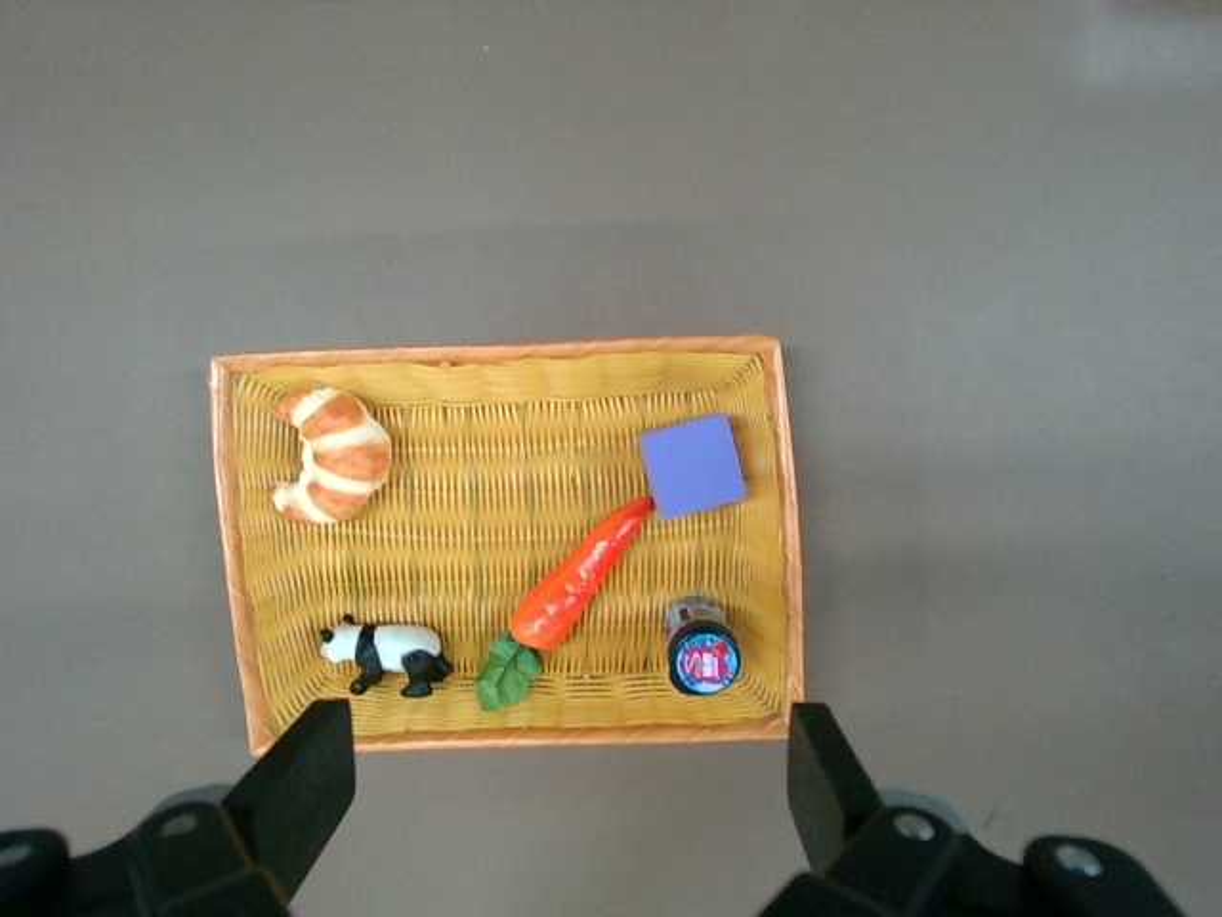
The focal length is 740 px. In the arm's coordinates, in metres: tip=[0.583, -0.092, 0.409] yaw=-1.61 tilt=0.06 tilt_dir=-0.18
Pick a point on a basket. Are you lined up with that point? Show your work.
Basket: pixel (516, 438)
Where the gripper would land: (600, 537)
Offset right in the image: about -0.063 m
Offset up in the image: about 0.075 m
Image right, in the arm's axes = (cos(yaw), sin(yaw)) = (cos(-1.61), sin(-1.61)) = (-0.039, -0.999)
Image up, in the arm's axes = (-sin(yaw), cos(yaw)) = (0.999, -0.039)
Move = offset right * image right + offset up * image up = -0.063 * (-0.039, -0.999) + 0.075 * (0.999, -0.039) = (0.077, 0.060) m
New position = tip + move = (0.583, -0.092) + (0.077, 0.060) = (0.660, -0.032) m
Distance to move = sqrt(0.077^2 + 0.060^2) = 0.098 m
Lined up (within 0.02 m)? 0.098 >= 0.02, so no
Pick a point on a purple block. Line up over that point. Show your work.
Purple block: pixel (694, 469)
Where the gripper would land: (600, 537)
Offset right in the image: about 0.065 m
Offset up in the image: about 0.051 m
Image right, in the arm's axes = (cos(yaw), sin(yaw)) = (cos(-1.61), sin(-1.61)) = (-0.039, -0.999)
Image up, in the arm's axes = (-sin(yaw), cos(yaw)) = (0.999, -0.039)
Move = offset right * image right + offset up * image up = 0.065 * (-0.039, -0.999) + 0.051 * (0.999, -0.039) = (0.048, -0.067) m
New position = tip + move = (0.583, -0.092) + (0.048, -0.067) = (0.631, -0.159) m
Distance to move = sqrt(0.048^2 + (-0.067)^2) = 0.082 m
Lined up before moving (within 0.02 m)? 0.082 >= 0.02, so no
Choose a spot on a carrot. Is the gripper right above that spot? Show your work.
Carrot: pixel (554, 606)
Where the gripper would land: (600, 537)
Offset right in the image: about -0.034 m
Offset up in the image: about -0.048 m
Image right, in the arm's axes = (cos(yaw), sin(yaw)) = (cos(-1.61), sin(-1.61)) = (-0.039, -0.999)
Image up, in the arm's axes = (-sin(yaw), cos(yaw)) = (0.999, -0.039)
Move = offset right * image right + offset up * image up = -0.034 * (-0.039, -0.999) + (-0.048) * (0.999, -0.039) = (-0.047, 0.036) m
New position = tip + move = (0.583, -0.092) + (-0.047, 0.036) = (0.536, -0.056) m
Distance to move = sqrt((-0.047)^2 + 0.036^2) = 0.059 m
Lined up (within 0.02 m)? 0.059 >= 0.02, so no
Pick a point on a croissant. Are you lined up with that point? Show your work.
Croissant: pixel (346, 444)
Where the gripper would land: (600, 537)
Offset right in the image: about -0.177 m
Offset up in the image: about 0.072 m
Image right, in the arm's axes = (cos(yaw), sin(yaw)) = (cos(-1.61), sin(-1.61)) = (-0.039, -0.999)
Image up, in the arm's axes = (-sin(yaw), cos(yaw)) = (0.999, -0.039)
Move = offset right * image right + offset up * image up = -0.177 * (-0.039, -0.999) + 0.072 * (0.999, -0.039) = (0.079, 0.174) m
New position = tip + move = (0.583, -0.092) + (0.079, 0.174) = (0.662, 0.082) m
Distance to move = sqrt(0.079^2 + 0.174^2) = 0.191 m
Lined up (within 0.02 m)? 0.191 >= 0.02, so no
